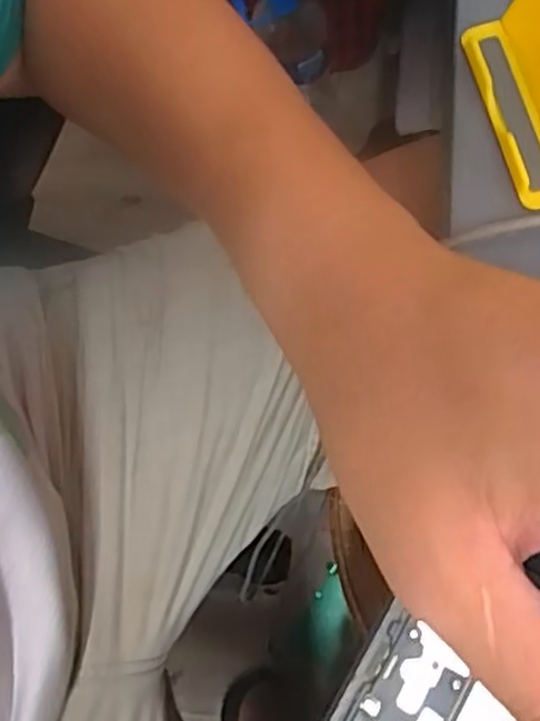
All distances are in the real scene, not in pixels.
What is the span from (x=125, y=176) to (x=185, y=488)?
0.715 m

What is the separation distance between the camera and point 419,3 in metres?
0.916

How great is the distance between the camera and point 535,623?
0.158m

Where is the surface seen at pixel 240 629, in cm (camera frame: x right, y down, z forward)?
(-2.7, 31.1, 94.9)

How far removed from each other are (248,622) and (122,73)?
31.42 inches

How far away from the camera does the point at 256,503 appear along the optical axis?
477 millimetres

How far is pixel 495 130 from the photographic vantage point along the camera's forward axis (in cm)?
22.5

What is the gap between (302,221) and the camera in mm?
201

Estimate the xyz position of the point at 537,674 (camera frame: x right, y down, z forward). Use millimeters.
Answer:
(56, 62, 156)

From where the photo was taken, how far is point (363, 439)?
0.553ft

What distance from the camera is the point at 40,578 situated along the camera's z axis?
1.262 ft

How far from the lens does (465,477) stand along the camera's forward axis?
6.15 inches

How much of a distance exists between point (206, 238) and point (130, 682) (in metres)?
0.263

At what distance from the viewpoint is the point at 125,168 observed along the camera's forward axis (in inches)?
41.49

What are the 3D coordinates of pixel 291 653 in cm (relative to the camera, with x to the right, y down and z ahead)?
(3.4, 33.3, 92.5)
